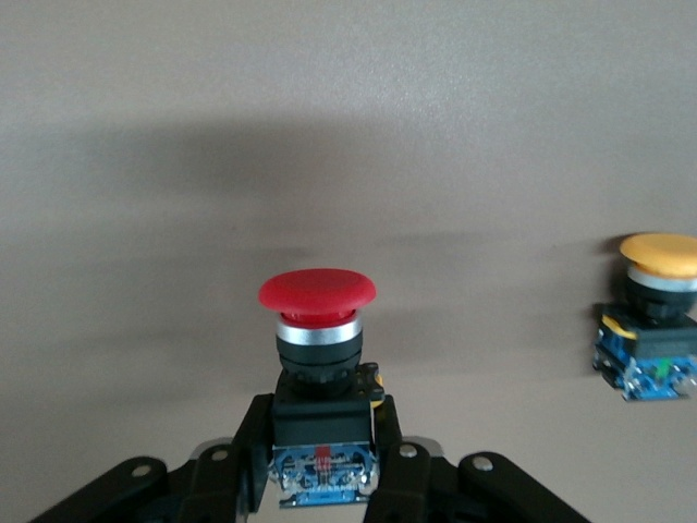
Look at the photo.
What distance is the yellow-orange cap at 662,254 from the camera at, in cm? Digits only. 18.2
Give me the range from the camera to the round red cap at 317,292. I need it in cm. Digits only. 12.7
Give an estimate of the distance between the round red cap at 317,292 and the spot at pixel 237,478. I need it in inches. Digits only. 2.1
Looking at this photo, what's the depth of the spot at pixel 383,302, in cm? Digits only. 20.8
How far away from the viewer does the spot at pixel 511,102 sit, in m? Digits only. 0.181
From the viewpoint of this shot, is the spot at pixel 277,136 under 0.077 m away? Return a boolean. False
